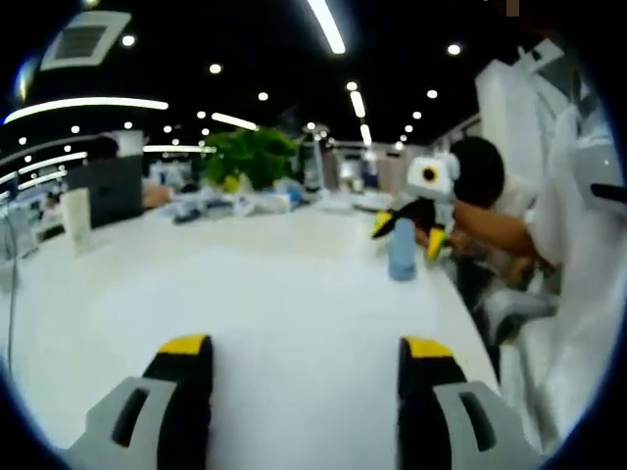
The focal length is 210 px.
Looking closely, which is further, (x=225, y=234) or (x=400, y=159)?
(x=400, y=159)

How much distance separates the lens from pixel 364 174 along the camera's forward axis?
600.0 cm

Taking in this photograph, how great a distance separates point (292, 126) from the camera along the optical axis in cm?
180.1

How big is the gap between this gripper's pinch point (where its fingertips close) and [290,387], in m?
0.04

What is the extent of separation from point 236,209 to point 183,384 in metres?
0.51

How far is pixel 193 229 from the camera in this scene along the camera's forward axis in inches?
15.71

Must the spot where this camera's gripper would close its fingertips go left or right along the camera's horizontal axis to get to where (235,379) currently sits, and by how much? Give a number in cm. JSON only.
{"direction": "left", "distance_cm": 3.9}

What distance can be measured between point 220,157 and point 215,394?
59.9 centimetres

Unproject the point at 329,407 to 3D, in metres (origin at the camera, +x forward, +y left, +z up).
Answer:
(0.078, -0.009, -0.081)

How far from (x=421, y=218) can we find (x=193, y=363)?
0.34m

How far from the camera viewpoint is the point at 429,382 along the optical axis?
0.204 ft

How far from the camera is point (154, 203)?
84.7 cm

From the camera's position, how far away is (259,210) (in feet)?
1.79

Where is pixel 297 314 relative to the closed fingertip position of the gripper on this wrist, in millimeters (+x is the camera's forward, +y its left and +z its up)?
(29, 8, -5)

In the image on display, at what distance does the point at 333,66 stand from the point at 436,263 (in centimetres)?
378.4

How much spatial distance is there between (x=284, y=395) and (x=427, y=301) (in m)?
0.15

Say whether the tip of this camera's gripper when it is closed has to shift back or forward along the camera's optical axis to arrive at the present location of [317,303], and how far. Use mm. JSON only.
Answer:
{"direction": "forward", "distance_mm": 45}

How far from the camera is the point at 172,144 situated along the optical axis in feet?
14.36

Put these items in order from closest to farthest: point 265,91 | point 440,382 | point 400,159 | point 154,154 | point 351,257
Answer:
point 440,382 < point 351,257 < point 265,91 < point 154,154 < point 400,159

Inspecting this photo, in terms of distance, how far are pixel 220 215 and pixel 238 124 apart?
552.1 centimetres

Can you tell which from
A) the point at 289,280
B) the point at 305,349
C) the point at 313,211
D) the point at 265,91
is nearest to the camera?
the point at 305,349

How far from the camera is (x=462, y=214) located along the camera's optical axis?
301 millimetres

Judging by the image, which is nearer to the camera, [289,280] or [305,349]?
[305,349]

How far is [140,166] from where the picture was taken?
1.720ft

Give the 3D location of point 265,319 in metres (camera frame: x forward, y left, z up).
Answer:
(0.147, 0.034, -0.058)

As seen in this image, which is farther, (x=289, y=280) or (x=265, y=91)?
(x=265, y=91)

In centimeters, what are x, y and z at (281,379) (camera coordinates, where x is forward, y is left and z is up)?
(9.5, 1.6, -7.5)
